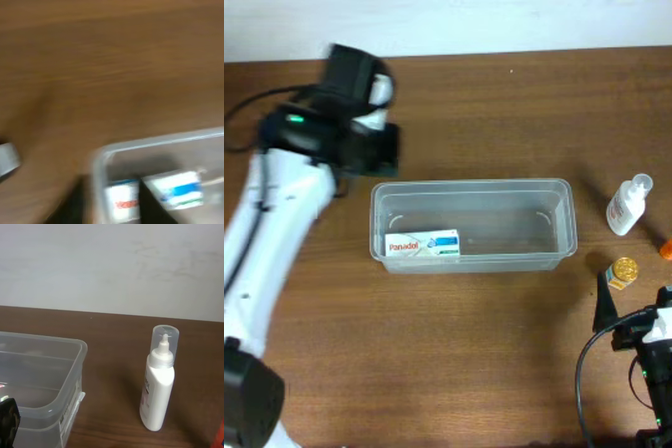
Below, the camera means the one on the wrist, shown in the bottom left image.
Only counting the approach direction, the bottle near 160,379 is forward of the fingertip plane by 12.0 cm.
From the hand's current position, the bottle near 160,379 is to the right.
